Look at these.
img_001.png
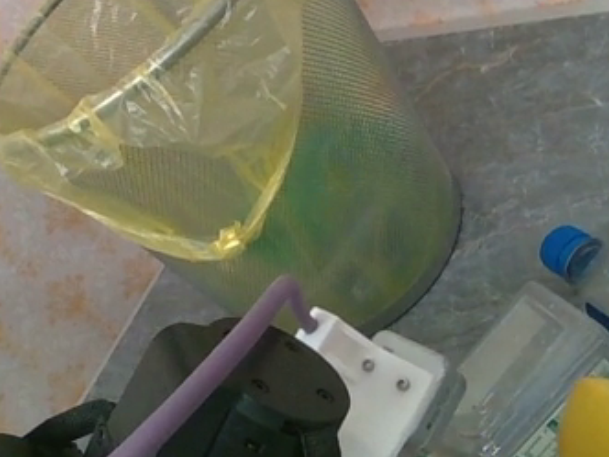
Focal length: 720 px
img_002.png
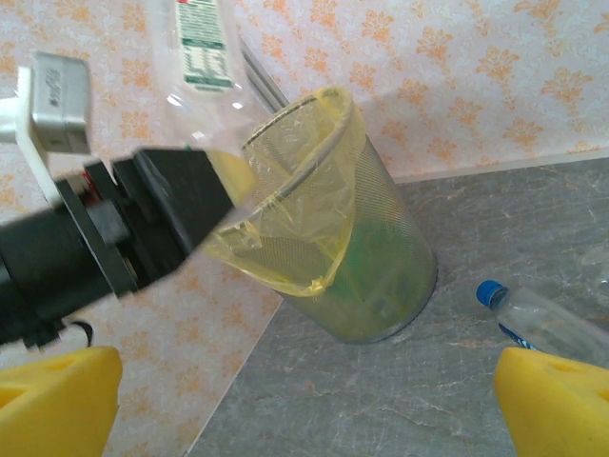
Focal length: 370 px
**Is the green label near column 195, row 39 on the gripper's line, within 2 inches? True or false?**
False.

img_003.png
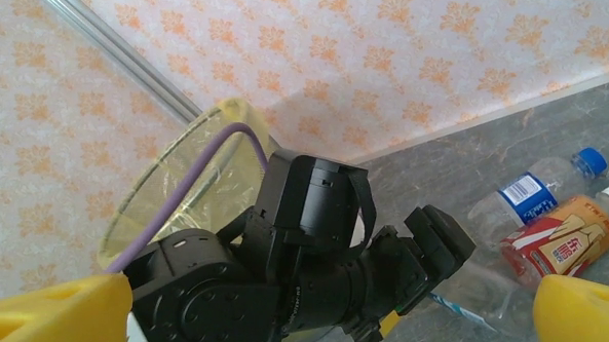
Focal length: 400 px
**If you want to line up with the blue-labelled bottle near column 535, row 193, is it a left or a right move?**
Right.

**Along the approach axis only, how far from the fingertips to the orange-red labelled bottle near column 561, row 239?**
8.9 inches.

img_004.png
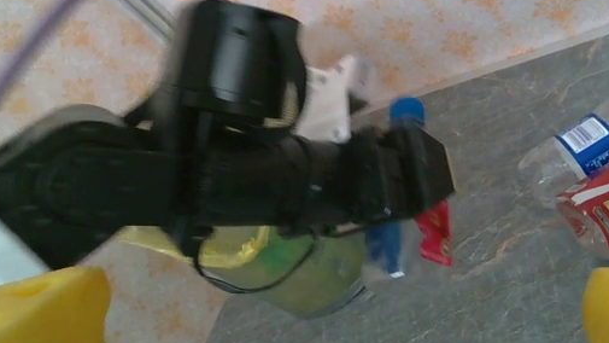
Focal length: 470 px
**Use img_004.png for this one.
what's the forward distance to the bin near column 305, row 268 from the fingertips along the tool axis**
12.4 inches.

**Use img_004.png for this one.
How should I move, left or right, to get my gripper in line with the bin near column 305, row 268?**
Left.

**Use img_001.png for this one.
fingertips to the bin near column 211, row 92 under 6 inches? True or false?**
False.

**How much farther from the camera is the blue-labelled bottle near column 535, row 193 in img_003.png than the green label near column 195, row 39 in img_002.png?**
7.6 inches.

